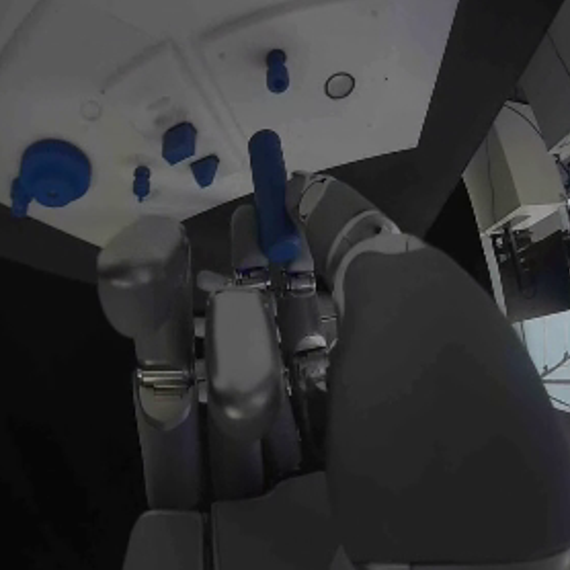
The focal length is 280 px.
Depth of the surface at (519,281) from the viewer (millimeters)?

Approximately 1210 mm.

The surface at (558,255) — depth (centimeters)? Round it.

Looks like 100 cm.

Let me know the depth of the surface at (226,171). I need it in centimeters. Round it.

The surface at (226,171) sits about 25 cm away.

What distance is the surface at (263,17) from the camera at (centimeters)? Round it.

13 cm.

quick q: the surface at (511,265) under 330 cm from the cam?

yes

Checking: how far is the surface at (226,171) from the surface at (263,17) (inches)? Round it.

It's about 5 in.

